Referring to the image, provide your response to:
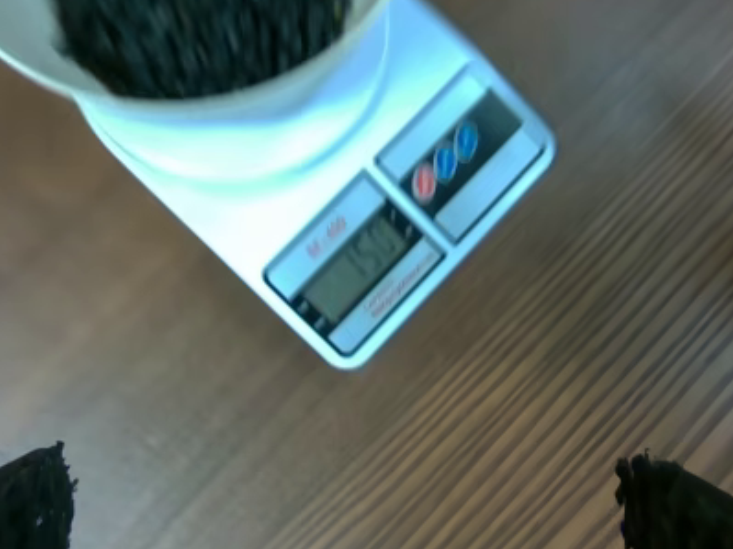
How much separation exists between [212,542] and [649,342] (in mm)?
234

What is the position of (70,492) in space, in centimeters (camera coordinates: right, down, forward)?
(-4.7, 3.5, 9.4)

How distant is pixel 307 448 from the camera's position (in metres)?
0.282

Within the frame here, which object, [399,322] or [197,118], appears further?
[399,322]

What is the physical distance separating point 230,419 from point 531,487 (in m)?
0.149

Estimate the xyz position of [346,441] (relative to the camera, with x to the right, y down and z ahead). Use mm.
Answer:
(-10, 80, 284)

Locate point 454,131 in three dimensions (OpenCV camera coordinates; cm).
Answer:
(4.1, -6.7, 28.0)

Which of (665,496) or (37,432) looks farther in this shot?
(37,432)

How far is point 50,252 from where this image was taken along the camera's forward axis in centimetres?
28.0

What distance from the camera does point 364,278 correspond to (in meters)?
0.273

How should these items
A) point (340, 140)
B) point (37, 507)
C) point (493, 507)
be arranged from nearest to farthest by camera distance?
1. point (37, 507)
2. point (340, 140)
3. point (493, 507)

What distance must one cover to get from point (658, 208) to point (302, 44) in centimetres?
19.7

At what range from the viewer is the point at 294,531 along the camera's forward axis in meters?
0.279

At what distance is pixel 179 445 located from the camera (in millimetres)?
278

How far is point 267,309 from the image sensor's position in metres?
0.287

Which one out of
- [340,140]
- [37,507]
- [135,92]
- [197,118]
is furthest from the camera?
[340,140]

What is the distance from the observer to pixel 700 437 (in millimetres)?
299

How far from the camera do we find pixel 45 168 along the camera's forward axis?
283mm

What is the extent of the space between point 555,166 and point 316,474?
19.3 cm

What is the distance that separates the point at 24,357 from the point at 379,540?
0.187 metres

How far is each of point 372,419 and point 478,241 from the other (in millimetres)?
102

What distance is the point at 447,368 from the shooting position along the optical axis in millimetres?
291

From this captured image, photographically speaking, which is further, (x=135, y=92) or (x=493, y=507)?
(x=493, y=507)
